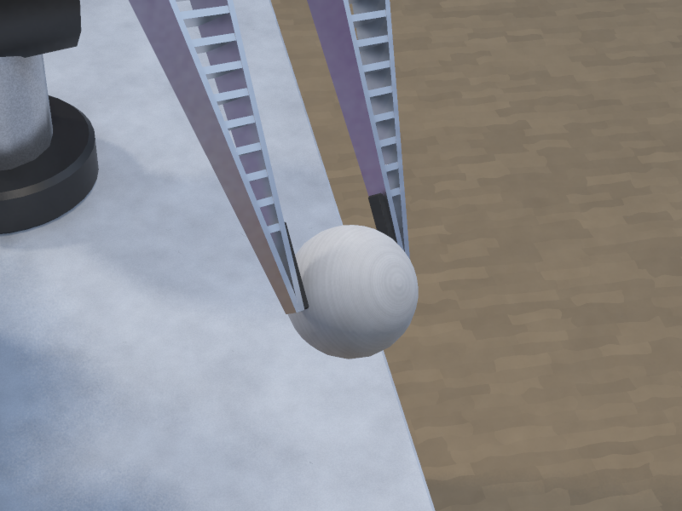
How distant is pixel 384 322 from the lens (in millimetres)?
423

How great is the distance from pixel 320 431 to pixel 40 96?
1.056 feet

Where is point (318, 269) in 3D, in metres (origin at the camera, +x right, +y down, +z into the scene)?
(-0.007, 0.004, 0.422)

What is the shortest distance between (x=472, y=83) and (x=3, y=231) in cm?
196.3

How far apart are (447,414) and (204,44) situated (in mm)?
1697

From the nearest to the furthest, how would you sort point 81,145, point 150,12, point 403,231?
point 150,12
point 403,231
point 81,145

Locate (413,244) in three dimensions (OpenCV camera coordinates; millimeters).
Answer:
(125, -18, 2386)

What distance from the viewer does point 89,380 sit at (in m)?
0.840

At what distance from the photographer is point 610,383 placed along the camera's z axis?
6.950ft

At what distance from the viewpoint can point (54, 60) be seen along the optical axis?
1.141m

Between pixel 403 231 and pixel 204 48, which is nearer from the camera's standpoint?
pixel 204 48

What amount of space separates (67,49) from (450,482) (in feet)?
3.328

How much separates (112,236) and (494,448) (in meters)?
1.158

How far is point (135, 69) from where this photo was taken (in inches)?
44.57

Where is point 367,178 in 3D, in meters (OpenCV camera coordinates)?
(0.009, -0.026, 0.456)

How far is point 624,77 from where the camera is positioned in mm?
2845

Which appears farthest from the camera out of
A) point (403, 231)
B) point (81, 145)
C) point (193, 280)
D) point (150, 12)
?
point (81, 145)

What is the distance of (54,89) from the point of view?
3.625 feet

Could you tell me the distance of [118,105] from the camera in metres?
1.088

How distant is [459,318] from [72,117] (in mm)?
1301

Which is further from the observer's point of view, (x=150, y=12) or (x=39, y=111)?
(x=39, y=111)

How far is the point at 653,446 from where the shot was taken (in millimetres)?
2014

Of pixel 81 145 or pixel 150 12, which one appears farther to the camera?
pixel 81 145
